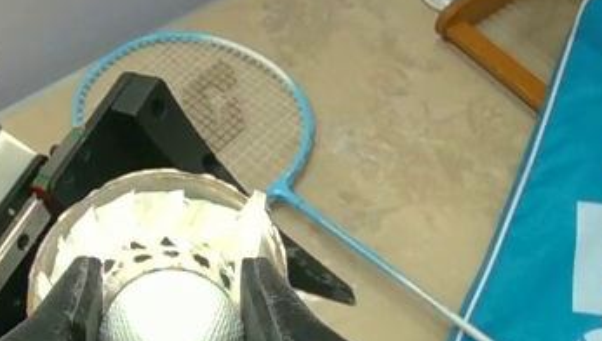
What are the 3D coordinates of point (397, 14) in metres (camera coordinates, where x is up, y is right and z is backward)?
(0.150, 0.090, -0.760)

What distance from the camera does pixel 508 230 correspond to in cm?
59.8

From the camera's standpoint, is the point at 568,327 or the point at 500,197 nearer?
the point at 568,327

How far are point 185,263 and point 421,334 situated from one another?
0.453m

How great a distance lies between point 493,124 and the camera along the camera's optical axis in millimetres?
683

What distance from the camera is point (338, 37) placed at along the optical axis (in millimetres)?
749

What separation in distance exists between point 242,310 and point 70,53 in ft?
2.304

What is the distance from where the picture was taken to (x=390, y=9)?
0.765 m

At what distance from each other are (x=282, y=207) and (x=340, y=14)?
0.227 meters

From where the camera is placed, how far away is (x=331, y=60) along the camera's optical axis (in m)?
0.735

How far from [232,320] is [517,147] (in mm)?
569

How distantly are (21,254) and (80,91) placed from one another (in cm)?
50.2

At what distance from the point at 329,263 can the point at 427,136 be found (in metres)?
0.148

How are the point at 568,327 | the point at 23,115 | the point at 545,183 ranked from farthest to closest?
the point at 23,115, the point at 545,183, the point at 568,327

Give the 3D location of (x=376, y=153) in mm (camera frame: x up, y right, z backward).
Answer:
(14, 62, -672)

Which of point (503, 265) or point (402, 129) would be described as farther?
point (402, 129)

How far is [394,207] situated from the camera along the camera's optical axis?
64.2cm

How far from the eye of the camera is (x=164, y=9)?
2.671ft

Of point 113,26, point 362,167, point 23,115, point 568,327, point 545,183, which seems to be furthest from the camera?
point 113,26

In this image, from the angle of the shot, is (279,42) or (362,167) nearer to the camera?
(362,167)

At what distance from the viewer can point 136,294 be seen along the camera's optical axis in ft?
0.430

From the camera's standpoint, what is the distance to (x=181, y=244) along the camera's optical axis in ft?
0.525

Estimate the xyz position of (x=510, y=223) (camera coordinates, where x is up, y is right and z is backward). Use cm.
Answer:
(-4.1, 15.5, -60.0)
